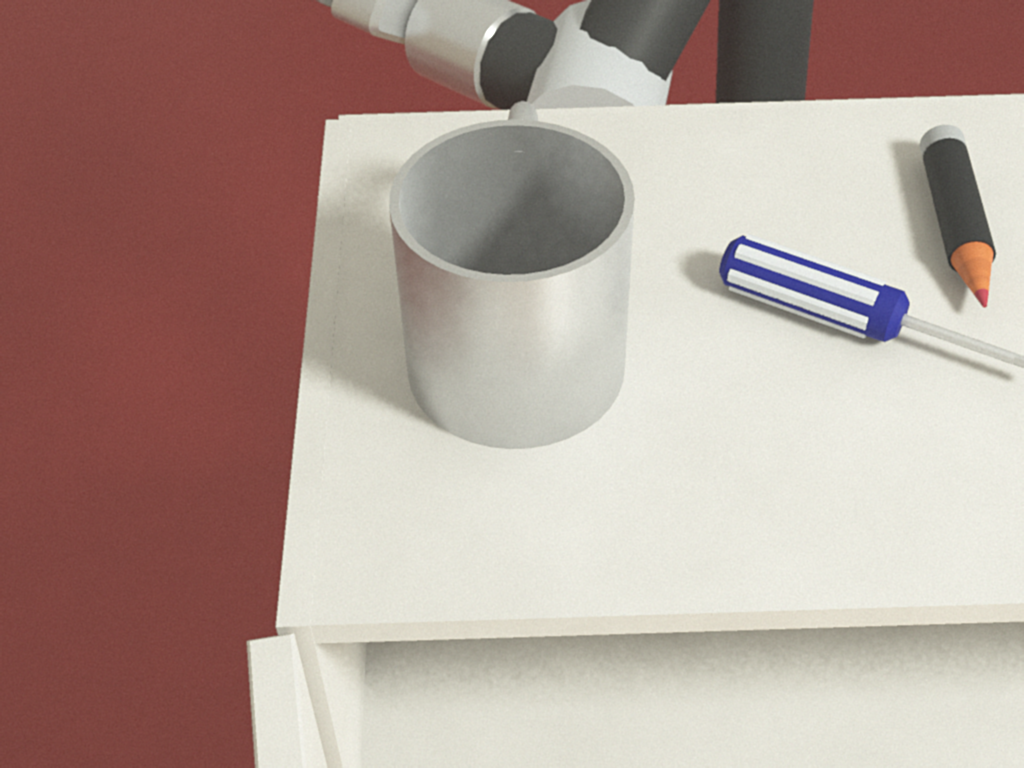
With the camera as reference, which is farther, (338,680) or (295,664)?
(338,680)

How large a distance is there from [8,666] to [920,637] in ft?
5.78

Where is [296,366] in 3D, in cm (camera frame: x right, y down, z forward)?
(-36.7, -3.0, 245.2)

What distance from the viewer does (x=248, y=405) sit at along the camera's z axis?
7.859 feet

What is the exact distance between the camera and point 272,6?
10.392 ft

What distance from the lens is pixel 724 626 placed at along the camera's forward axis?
1.434 ft

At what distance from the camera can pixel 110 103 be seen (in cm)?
294.8

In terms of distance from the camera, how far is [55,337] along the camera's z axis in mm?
2509

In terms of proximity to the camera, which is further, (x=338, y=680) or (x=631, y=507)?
(x=338, y=680)

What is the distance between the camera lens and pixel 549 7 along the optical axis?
10.315ft

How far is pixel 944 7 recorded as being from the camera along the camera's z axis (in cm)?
311.5

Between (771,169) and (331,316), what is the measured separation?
184 millimetres

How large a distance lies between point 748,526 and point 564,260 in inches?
4.57

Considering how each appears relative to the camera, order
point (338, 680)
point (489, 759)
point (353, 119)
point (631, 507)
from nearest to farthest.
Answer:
point (631, 507)
point (338, 680)
point (489, 759)
point (353, 119)

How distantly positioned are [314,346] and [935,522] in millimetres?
217

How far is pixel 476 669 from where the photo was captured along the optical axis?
579 mm

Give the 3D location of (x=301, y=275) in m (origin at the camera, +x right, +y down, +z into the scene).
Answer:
(-0.380, -0.196, 2.600)
